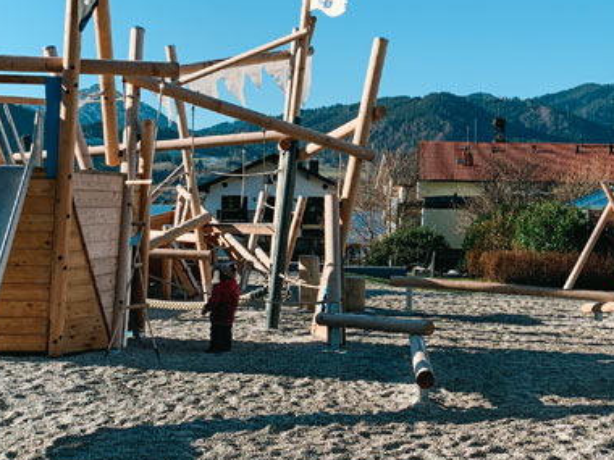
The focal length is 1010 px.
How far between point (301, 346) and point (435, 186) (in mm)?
37355

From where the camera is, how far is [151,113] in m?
12.3

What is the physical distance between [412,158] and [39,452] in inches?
2127

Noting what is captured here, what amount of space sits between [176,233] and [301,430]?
632cm

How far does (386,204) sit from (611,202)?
96.2 feet

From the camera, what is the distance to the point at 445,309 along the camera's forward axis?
661 inches

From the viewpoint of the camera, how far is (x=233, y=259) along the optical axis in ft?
54.0

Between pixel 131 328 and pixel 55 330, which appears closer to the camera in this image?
pixel 55 330

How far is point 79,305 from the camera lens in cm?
1007

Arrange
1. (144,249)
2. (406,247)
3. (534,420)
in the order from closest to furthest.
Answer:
(534,420) < (144,249) < (406,247)

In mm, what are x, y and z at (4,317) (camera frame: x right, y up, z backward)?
(-2883, -829, -9703)

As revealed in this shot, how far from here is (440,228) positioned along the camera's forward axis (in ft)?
147

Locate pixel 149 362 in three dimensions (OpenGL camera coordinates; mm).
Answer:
(-1512, -1273, -9772)

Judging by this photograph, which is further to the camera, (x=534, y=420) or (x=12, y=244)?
(x=12, y=244)

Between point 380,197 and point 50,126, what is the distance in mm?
37639

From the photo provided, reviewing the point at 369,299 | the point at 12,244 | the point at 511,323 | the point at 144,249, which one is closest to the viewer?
the point at 12,244

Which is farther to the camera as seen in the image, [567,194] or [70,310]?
[567,194]

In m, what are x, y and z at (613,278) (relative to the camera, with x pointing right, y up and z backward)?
(6.72, -1.06, -21.99)

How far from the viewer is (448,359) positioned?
34.9 ft

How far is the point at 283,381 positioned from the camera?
890 centimetres

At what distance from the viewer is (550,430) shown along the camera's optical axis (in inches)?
283

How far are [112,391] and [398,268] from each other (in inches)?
651

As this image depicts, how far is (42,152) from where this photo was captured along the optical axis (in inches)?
381
